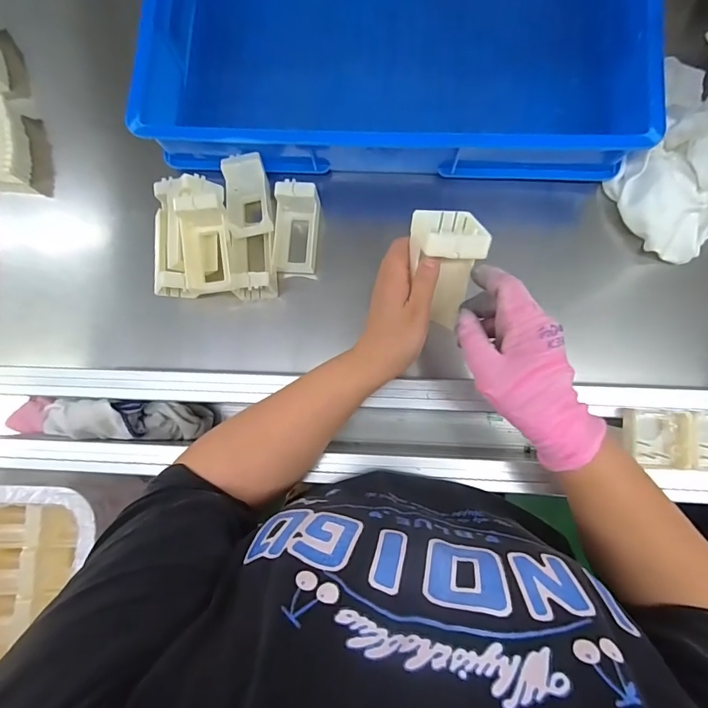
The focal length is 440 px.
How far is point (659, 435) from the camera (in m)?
0.382
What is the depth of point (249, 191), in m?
0.525
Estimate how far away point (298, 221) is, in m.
0.549
